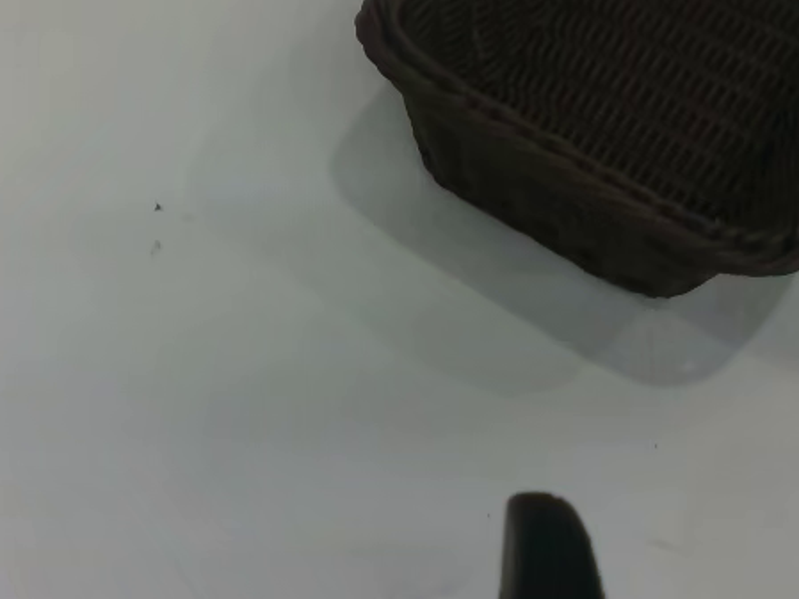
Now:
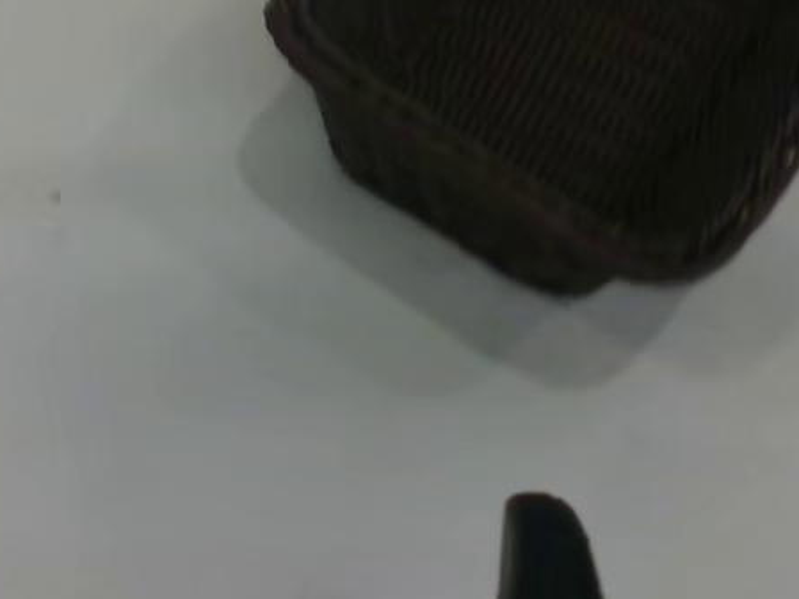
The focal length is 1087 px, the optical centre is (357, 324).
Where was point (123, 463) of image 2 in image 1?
[221, 460]
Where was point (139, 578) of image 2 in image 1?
[236, 571]
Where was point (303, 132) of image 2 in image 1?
[394, 143]
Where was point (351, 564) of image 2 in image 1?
[443, 561]
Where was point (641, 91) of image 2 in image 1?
[733, 95]
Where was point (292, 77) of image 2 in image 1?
[383, 86]
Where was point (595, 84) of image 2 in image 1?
[686, 89]
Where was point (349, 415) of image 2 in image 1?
[440, 415]
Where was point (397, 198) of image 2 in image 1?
[487, 203]
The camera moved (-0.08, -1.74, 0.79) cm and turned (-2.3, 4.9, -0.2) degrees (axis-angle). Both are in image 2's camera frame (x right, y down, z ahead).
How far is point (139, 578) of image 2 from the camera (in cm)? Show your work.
Match in image 1: (236, 571)
Lens distortion: small
Corrected for the turn = (236, 571) rotated by (2.3, -4.9, 0.2) degrees = (141, 528)
Disparity in y = 528 − 578 = -50 px
Pixels from centre = 528 − 324 = 204 px
Depth = (focal length × move down − pixels from centre × move ahead) / disparity = (1087 × (-1.74) − 204 × 0.79) / (-50) = (-1891.38 − 161.16) / (-50) = -2052.54 / (-50) = 41.1 cm
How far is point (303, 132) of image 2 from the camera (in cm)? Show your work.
Match in image 1: (394, 143)
Lens distortion: small
Corrected for the turn = (394, 143) rotated by (2.3, -4.9, 0.2) degrees = (302, 98)
Disparity in y = 98 − 132 = -34 px
Pixels from centre = 98 − 324 = -226 px
Depth = (focal length × move down − pixels from centre × move ahead) / disparity = (1087 × (-1.74) − (-226) × 0.79) / (-34) = (-1891.38 − (-178.54)) / (-34) = -1712.84 / (-34) = 50.4 cm
